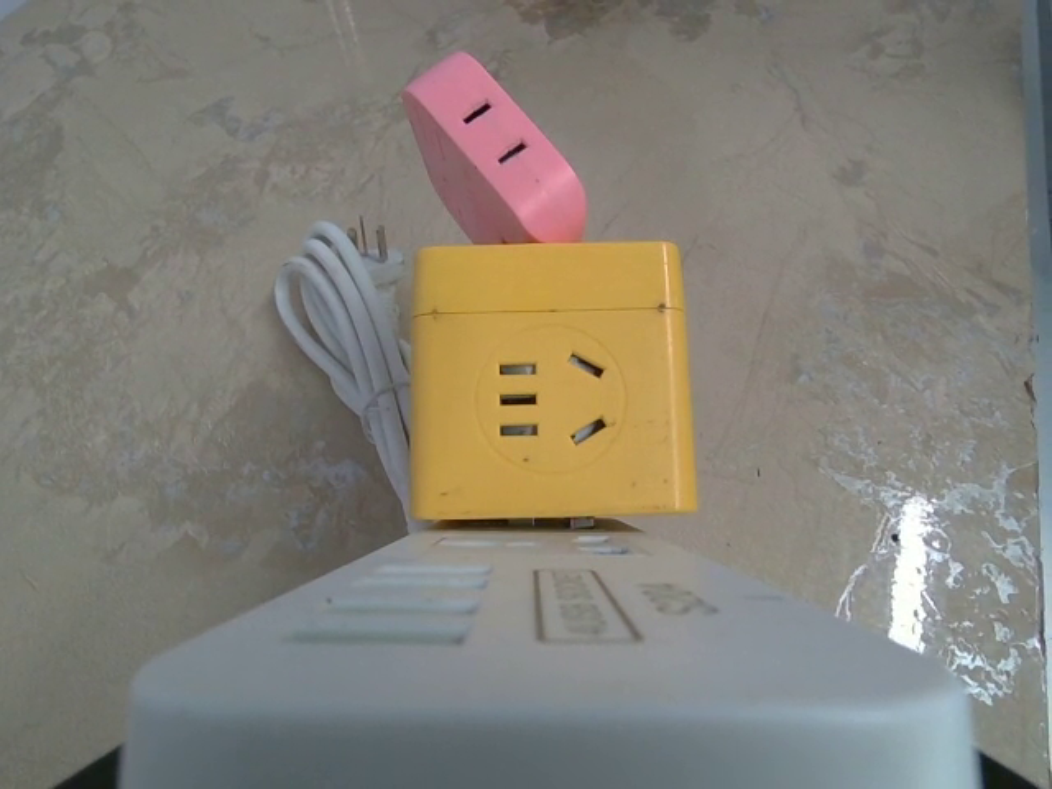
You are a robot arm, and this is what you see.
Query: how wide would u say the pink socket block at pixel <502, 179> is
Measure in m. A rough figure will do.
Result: 0.05 m
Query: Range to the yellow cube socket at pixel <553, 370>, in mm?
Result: Roughly 132 mm.
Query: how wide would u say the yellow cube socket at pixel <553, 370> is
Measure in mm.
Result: roughly 56 mm
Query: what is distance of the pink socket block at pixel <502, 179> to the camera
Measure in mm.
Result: I'd say 138 mm.
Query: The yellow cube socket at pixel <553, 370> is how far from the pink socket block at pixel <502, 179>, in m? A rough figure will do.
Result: I'd say 0.04 m.
